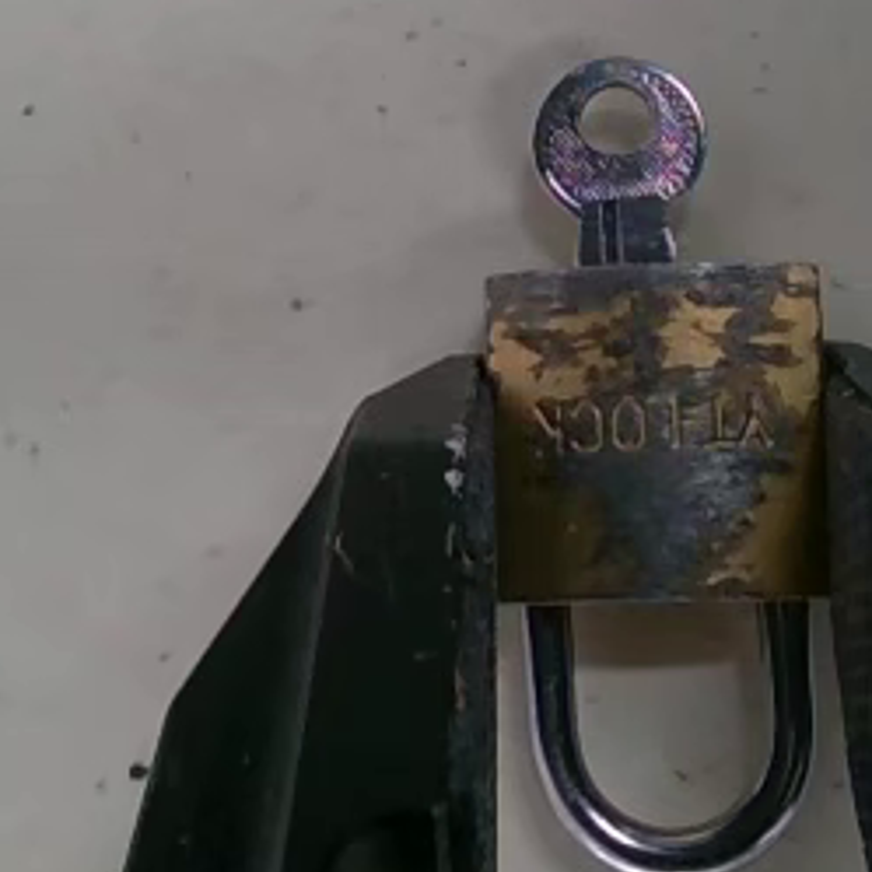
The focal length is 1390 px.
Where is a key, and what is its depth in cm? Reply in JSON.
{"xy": [618, 145], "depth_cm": 10.9}
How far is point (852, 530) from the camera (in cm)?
8.5
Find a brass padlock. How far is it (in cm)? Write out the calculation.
Location: (653, 436)
Endpoints: (652, 264), (657, 596)
Size in pixels = sqrt((657 - 652)^2 + (596 - 264)^2) = 332 px
Physical size ≈ 2.2 cm
Depth = focal length * physical size / size in pixels = 1390 * 2.2 / 332 = 9.2 cm
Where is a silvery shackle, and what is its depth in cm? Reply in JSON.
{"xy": [663, 758], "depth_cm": 10.1}
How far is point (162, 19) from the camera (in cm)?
11.5
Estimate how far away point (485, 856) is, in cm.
7.0
